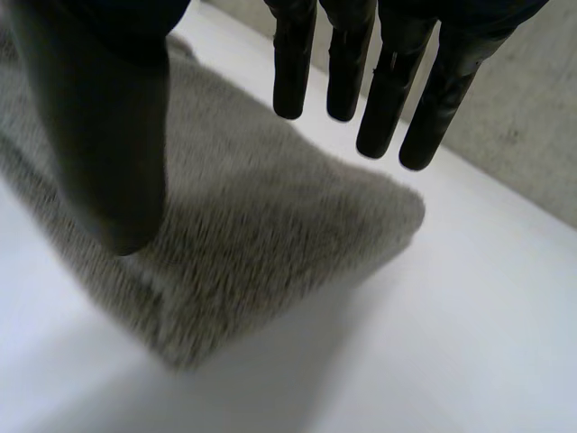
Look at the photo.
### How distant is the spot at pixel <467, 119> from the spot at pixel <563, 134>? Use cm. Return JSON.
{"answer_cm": 13.7}

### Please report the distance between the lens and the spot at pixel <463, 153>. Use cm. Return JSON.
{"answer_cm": 62.3}

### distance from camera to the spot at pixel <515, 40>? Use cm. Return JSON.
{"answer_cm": 54.4}

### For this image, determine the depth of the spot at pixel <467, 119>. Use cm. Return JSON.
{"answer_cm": 60.7}

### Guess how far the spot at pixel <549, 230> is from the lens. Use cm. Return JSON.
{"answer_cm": 48.7}

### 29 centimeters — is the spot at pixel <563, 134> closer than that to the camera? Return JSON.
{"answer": false}

